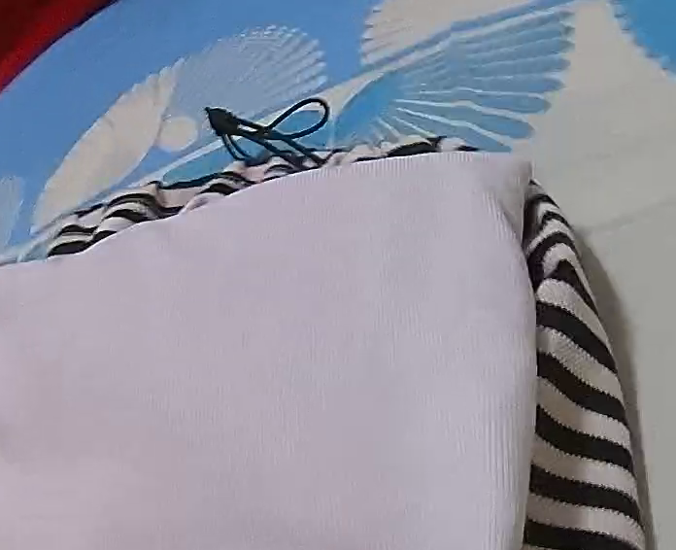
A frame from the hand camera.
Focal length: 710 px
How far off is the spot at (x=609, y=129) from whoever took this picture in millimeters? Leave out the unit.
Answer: 307
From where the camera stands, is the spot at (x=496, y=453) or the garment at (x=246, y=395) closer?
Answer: spot at (x=496, y=453)
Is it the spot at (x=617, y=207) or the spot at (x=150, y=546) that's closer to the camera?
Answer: spot at (x=150, y=546)
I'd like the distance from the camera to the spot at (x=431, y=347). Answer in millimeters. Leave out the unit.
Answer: 188
